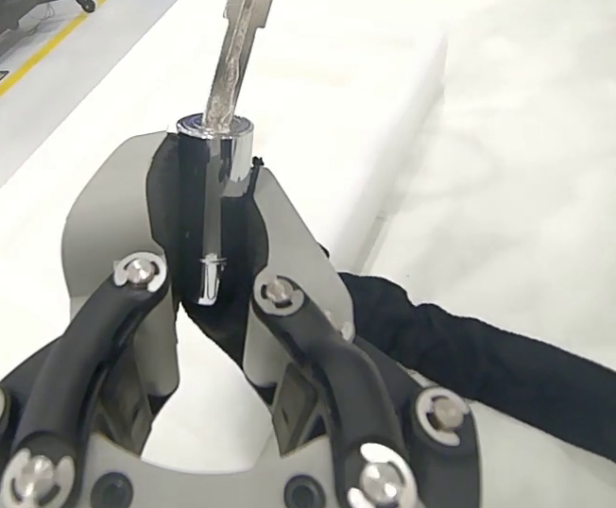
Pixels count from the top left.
Question: Tell me how far into the scene the surface at (419,122) sits, measured from the camera.
Answer: About 13 inches.

Question: When you look at this photo, can you tell me which of the two, the surface at (575,228) or the surface at (537,481), is positioned farther away from the camera that took it?
Answer: The surface at (575,228).

Question: The surface at (42,132) — depth?
Answer: About 56 inches.

Question: Could you estimate how far the surface at (266,92) is from the camera?
Answer: About 13 inches.

